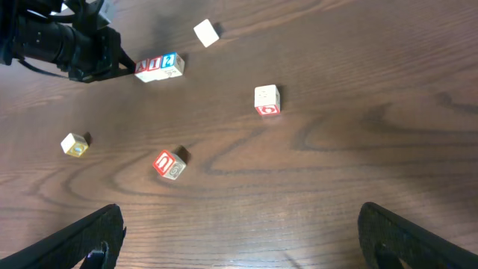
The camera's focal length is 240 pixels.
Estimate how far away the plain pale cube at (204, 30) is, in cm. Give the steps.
Real size ≈ 3.9 cm
Edges: (199, 23), (212, 42)
Size in pixels = √((212 - 199)² + (42 - 23)²) = 23 px
Depth = focal length · real size / size in pixels = 240 · 3.9 / 23 = 40.7 cm
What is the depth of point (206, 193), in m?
0.346
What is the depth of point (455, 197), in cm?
24.3
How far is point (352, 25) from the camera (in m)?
0.351
